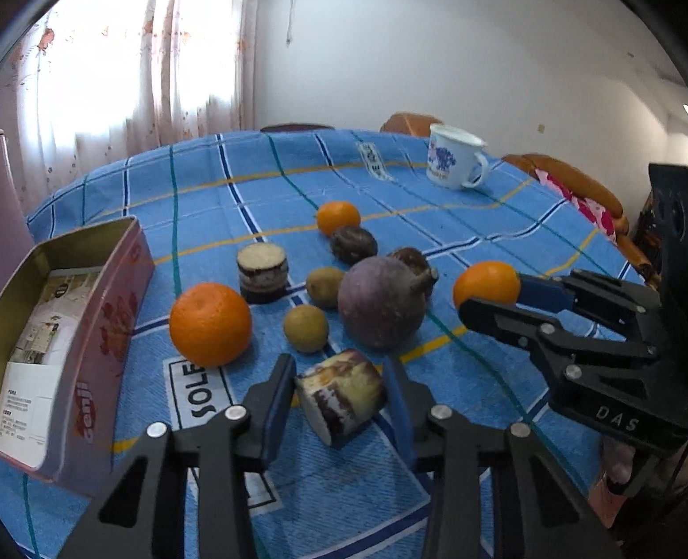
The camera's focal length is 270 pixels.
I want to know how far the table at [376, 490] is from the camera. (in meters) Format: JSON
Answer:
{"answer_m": 0.090}
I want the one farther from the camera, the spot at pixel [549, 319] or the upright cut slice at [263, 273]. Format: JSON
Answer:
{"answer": "upright cut slice at [263, 273]"}
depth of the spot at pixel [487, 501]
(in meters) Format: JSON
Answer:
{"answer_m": 0.081}
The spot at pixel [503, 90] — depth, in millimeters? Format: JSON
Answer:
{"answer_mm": 1818}
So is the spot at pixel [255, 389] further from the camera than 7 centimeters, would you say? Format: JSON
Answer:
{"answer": true}
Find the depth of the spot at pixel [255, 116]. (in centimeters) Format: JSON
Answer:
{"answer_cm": 211.1}
